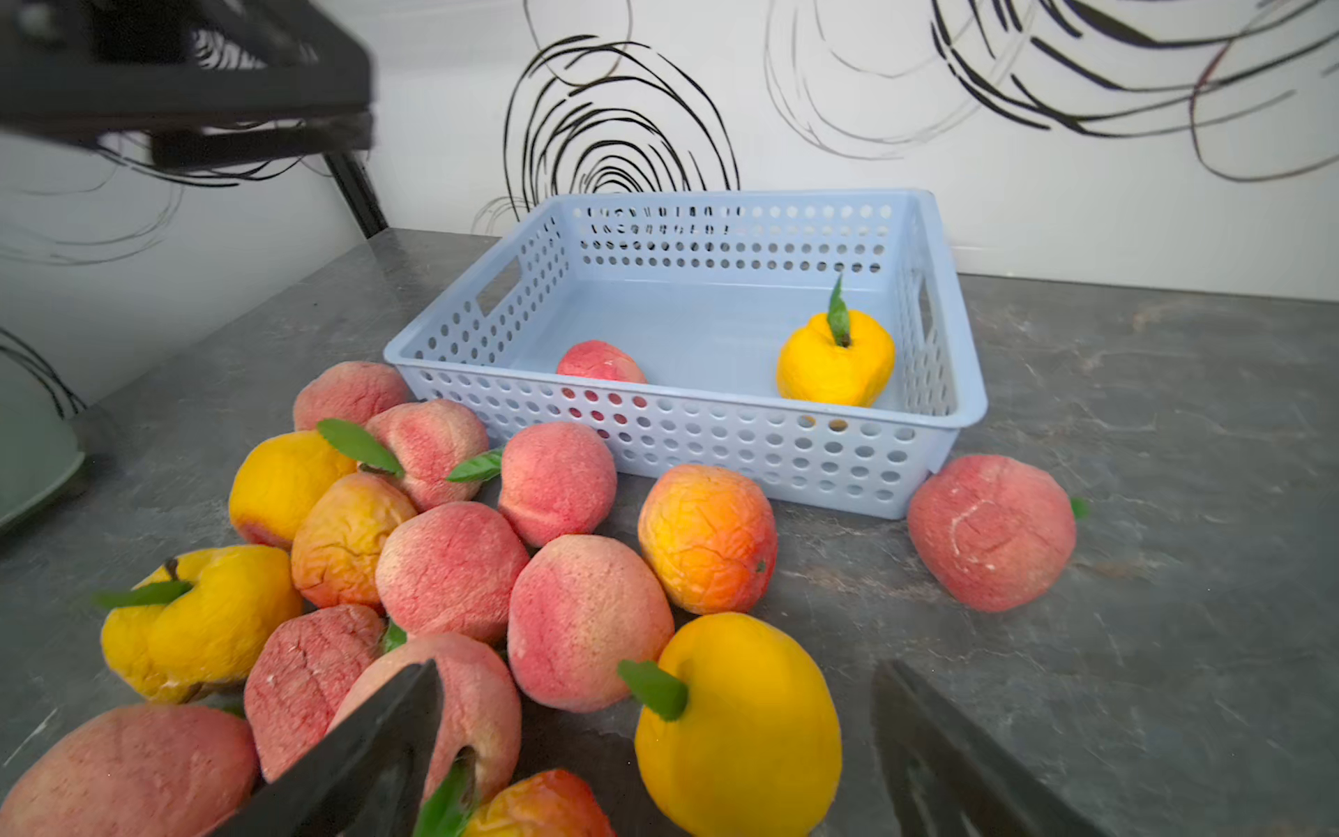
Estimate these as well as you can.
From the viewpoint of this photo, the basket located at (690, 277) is forty-six centimetres away.
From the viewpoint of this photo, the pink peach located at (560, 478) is twenty-four centimetres away.
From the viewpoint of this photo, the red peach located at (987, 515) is twenty centimetres away.
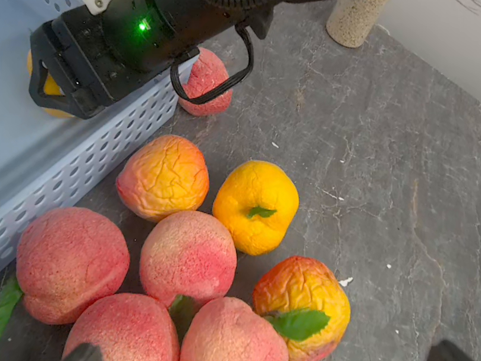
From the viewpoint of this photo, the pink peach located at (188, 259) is twenty-seven centimetres away.
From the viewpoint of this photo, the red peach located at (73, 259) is twenty-five centimetres away.
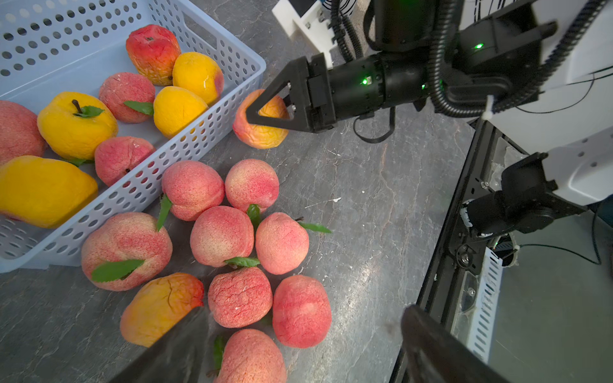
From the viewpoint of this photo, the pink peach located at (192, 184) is twenty-four centimetres away.
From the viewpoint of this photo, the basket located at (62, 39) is thirty centimetres away.
